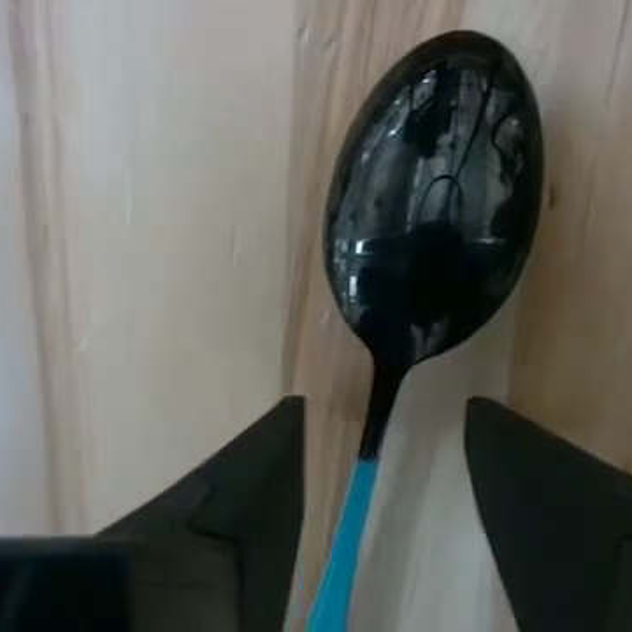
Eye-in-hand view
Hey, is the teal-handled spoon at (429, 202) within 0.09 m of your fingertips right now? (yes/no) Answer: yes
